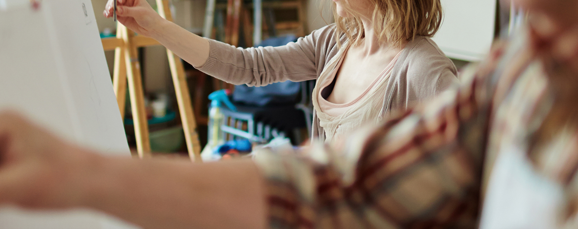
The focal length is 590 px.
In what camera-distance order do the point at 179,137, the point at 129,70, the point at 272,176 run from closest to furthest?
the point at 272,176, the point at 129,70, the point at 179,137

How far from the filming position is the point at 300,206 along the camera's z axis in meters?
0.61

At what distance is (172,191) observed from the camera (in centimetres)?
54

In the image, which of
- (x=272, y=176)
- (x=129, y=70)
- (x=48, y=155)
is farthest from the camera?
(x=129, y=70)

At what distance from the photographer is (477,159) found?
62 cm

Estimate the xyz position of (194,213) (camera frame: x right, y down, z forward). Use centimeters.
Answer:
(-9, 9, 56)

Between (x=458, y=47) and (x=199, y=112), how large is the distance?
1.64 metres

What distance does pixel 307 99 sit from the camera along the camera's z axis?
121 inches

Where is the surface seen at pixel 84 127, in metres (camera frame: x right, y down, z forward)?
(-0.37, 0.02, 1.05)

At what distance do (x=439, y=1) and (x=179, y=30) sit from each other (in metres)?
0.66

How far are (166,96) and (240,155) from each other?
4.75 feet

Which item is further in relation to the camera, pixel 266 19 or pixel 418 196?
pixel 266 19

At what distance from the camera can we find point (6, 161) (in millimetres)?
485

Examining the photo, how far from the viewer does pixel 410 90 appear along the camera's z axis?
131 centimetres

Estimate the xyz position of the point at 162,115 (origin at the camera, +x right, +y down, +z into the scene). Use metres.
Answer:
(-0.78, 0.01, 3.57)

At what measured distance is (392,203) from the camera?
24.7 inches

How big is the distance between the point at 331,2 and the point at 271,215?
1.07 metres

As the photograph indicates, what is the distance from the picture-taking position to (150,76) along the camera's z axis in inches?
149

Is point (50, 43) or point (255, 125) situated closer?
point (50, 43)

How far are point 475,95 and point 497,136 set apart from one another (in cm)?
6

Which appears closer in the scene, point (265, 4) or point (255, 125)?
point (255, 125)

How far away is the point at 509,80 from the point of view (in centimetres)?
59

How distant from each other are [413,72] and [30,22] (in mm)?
863
